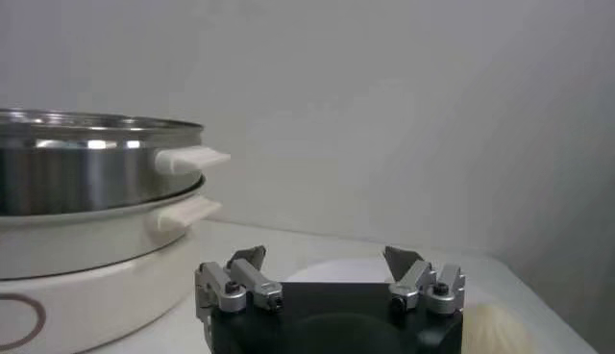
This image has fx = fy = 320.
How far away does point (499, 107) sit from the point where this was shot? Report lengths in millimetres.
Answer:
572
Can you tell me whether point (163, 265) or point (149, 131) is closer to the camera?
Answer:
point (149, 131)
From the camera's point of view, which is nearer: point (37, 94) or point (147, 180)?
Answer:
point (147, 180)
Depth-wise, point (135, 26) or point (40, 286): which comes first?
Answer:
point (40, 286)
